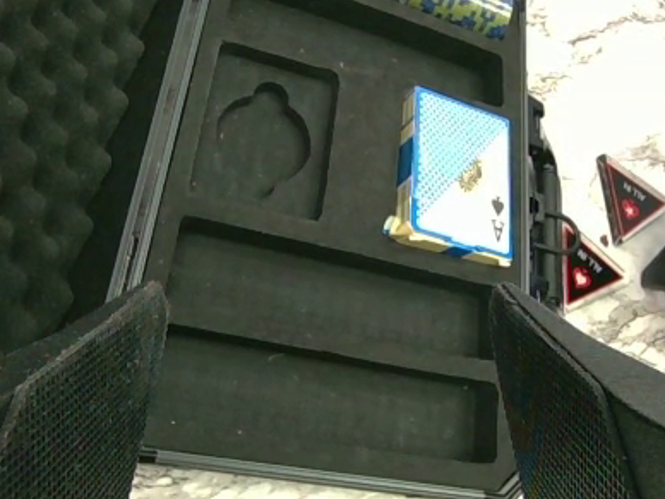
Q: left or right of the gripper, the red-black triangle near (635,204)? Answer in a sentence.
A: I'm going with right.
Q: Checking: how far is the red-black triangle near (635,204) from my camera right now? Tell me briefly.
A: Approximately 0.499 m.
